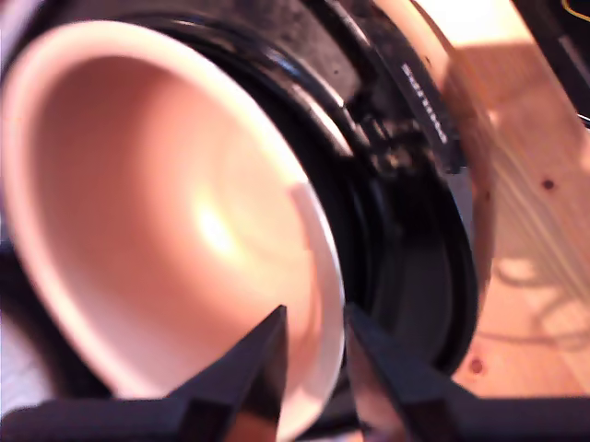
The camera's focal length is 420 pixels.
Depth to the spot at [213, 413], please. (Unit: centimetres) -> Approximately 6.7 centimetres.
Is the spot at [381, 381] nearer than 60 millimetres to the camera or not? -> No.
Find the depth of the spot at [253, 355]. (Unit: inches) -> 3.8 inches from the camera.
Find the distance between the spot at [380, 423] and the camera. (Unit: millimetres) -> Approximately 90 millimetres.
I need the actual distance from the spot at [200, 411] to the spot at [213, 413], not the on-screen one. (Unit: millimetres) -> That's roughly 5 millimetres.
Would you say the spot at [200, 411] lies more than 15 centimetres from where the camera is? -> No.
